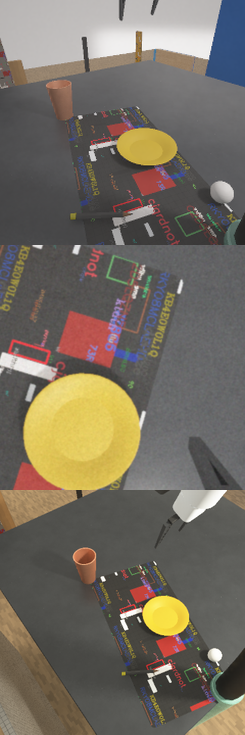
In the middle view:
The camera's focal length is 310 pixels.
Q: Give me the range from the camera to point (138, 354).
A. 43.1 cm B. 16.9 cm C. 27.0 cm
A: A
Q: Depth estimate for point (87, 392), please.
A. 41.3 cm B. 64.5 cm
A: A
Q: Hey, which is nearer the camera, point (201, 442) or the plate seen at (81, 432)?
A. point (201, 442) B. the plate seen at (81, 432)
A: A
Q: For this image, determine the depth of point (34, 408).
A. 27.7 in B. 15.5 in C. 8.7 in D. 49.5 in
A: B
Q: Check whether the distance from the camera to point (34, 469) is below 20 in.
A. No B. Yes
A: B
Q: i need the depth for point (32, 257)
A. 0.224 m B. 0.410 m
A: B
